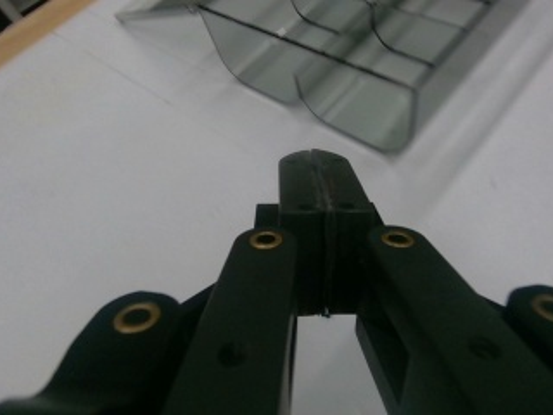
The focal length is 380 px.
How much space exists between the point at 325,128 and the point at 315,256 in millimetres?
110

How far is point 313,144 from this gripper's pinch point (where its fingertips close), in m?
0.082

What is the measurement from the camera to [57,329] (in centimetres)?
16.3

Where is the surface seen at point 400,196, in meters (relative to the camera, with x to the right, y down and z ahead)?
(0.053, -0.005, 0.160)

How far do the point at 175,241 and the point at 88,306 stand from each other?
4.6 centimetres

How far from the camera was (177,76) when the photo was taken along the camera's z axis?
0.235 meters

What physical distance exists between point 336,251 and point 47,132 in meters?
0.219

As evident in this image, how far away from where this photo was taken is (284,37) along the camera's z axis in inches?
8.78

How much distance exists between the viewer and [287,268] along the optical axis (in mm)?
71

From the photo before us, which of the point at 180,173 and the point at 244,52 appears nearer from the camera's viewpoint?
the point at 180,173

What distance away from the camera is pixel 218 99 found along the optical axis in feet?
0.709

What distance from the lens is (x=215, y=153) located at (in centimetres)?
19.6

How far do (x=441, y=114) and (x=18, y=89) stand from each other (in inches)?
10.89

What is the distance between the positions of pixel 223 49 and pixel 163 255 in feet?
0.367

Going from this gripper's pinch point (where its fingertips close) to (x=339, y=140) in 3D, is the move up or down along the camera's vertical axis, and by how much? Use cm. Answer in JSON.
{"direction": "up", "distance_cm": 2.8}

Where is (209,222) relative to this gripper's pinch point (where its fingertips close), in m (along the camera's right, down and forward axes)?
(-0.039, 0.011, 0.067)

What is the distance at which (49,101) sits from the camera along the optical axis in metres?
0.251

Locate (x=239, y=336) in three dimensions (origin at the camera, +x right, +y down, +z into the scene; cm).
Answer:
(-0.5, 1.9, 5.5)

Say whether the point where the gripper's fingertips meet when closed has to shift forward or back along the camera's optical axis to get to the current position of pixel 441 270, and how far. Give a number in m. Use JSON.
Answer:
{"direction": "back", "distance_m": 0.039}

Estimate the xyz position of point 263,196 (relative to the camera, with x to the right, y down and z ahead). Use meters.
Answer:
(-0.006, -0.005, 0.175)

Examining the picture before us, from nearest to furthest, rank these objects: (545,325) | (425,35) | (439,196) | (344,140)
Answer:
(545,325)
(439,196)
(344,140)
(425,35)

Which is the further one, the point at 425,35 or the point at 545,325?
the point at 425,35

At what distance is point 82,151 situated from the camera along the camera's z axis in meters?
0.219

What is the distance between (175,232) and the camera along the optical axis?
17.6cm

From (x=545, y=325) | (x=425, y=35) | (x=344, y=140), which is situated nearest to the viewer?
(x=545, y=325)

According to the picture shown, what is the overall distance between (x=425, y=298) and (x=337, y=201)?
37mm

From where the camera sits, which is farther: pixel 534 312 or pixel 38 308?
pixel 38 308
